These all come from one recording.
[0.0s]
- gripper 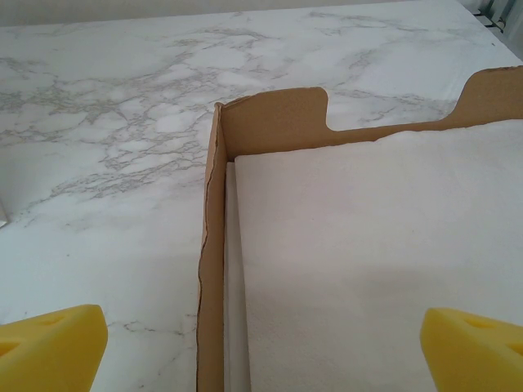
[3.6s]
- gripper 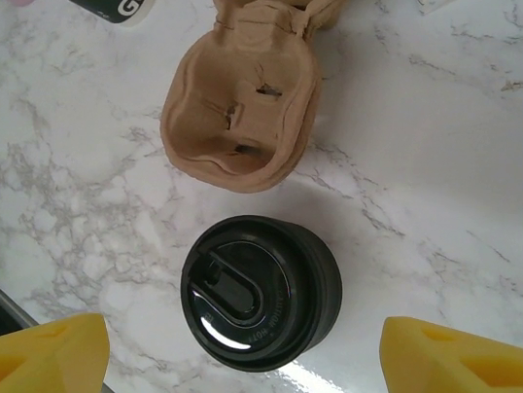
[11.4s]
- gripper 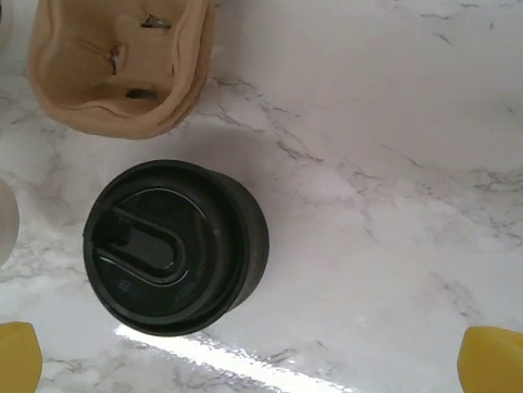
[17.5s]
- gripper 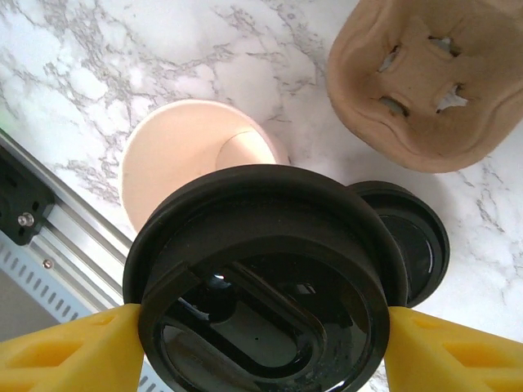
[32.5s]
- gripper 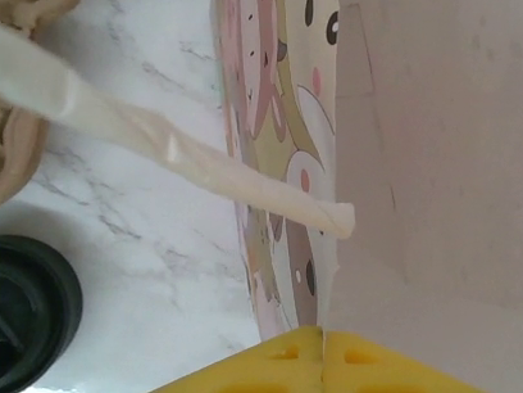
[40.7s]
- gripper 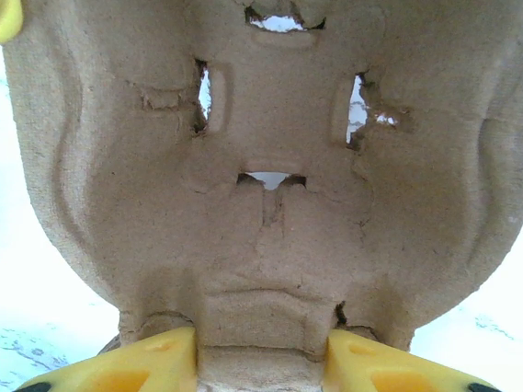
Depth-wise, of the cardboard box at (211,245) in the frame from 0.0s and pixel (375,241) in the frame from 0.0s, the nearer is the cardboard box at (211,245) in the frame from 0.0s.
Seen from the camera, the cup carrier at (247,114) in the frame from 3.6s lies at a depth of 284 mm.
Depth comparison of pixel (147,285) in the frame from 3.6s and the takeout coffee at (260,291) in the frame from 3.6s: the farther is pixel (147,285) in the frame from 3.6s.
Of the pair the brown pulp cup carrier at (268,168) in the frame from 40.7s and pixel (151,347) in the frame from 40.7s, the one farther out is the brown pulp cup carrier at (268,168) in the frame from 40.7s.
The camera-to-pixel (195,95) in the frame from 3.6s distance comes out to 267 mm.
